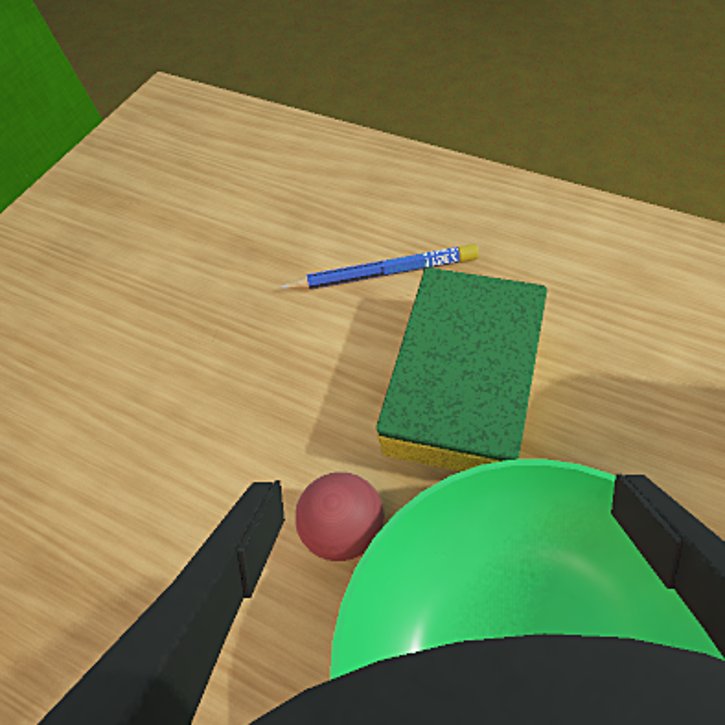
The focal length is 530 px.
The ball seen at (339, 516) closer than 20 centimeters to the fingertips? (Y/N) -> Y.
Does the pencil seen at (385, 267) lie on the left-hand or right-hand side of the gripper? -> To bring the tool in line with the pencil seen at (385, 267), nudge it left.
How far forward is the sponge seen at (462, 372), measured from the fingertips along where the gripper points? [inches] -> Projected onto the approach axis, the distance from the fingertips to the sponge seen at (462, 372) comes to 5.6 inches.
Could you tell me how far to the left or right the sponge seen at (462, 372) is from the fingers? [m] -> The side-to-side move that centers the gripper on the sponge seen at (462, 372) is 0.018 meters right.
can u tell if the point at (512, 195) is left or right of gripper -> The point at (512, 195) is positioned to the gripper's right.
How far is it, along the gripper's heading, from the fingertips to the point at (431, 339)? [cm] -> The gripper's remaining advance to be level with the point at (431, 339) is 15.8 centimeters.
